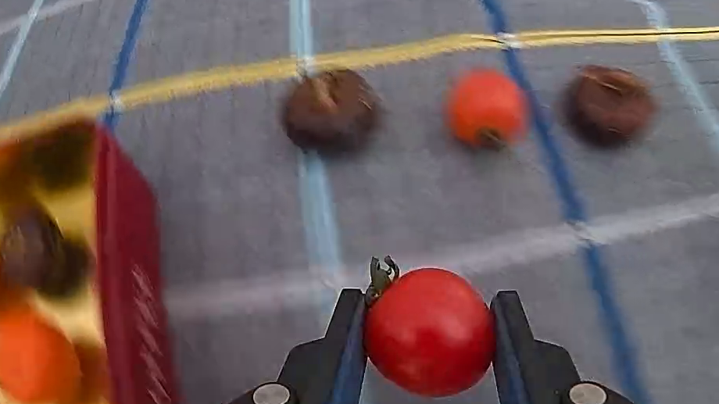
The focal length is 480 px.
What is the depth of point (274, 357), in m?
0.160
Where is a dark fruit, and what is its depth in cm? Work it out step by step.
Pixel: (331, 112)
Edge pixels: (284, 110), (379, 110)
Size in the image = 379 - 284 = 95 px
Physical size ≈ 3.9 cm
Depth = focal length * physical size / size in the image = 480 * 3.9 / 95 = 19.7 cm
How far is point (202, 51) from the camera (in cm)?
22.9
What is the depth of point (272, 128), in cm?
20.8
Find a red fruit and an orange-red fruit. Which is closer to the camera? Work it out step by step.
Red fruit: pixel (427, 330), depth ≈ 9.7 cm
Orange-red fruit: pixel (488, 112), depth ≈ 18.9 cm
Comparison: 9.7 < 18.9
Answer: red fruit
